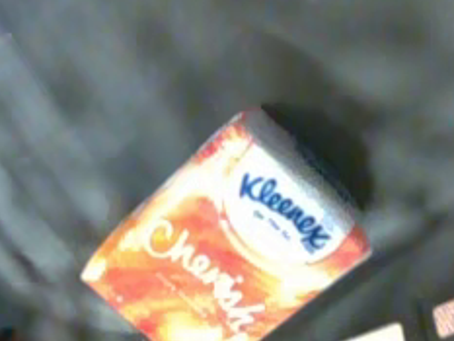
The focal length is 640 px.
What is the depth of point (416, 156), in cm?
19.0
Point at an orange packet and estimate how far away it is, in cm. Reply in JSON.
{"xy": [242, 240], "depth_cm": 17.7}
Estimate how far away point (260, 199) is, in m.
0.173
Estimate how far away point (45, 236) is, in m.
0.217
